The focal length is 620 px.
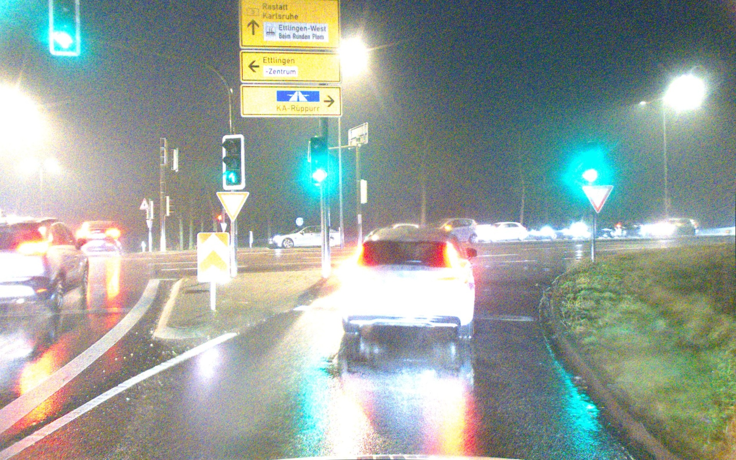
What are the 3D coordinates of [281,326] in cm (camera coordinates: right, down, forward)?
(-140, 143, 935)

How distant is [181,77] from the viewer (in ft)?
31.6

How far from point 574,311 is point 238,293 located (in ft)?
21.0

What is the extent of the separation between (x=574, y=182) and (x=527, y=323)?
918 centimetres

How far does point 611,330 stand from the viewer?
782 cm

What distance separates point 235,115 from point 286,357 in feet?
30.8

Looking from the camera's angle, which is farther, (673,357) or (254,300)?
(254,300)

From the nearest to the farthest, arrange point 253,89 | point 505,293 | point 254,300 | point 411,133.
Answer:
point 254,300
point 505,293
point 253,89
point 411,133

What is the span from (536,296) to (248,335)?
662 centimetres

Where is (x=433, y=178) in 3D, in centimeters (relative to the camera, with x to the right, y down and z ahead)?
(518, -395, 5356)

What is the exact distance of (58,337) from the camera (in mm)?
8473

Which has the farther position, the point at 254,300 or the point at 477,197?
the point at 477,197

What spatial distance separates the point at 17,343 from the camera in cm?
935

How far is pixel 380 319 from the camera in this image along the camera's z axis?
769cm

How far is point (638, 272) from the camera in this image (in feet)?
51.2

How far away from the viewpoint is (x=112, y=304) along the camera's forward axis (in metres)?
11.9

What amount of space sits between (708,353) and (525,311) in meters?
4.49

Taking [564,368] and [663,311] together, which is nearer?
[564,368]

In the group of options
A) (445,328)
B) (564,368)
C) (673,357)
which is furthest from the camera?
(445,328)

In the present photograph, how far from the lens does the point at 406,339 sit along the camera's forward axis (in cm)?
822

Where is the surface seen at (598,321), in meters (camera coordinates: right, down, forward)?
(3.14, 1.27, 8.66)

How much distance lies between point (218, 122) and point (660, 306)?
34.3 ft

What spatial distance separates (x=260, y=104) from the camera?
15238 millimetres
